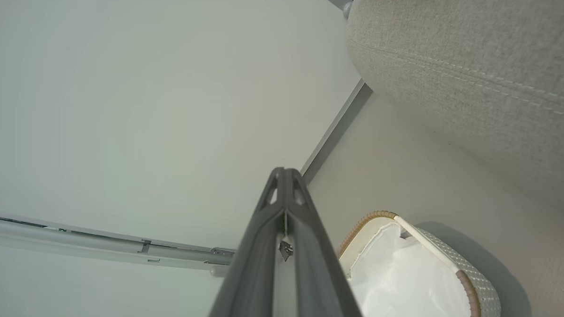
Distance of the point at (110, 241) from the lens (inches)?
31.3 inches
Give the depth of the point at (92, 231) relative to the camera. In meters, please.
0.795 meters
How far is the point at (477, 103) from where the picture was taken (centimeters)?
18.5 centimeters
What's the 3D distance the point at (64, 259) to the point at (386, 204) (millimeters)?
989 millimeters
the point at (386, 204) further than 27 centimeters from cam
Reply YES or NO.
YES
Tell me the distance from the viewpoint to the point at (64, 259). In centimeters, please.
66.6 centimeters
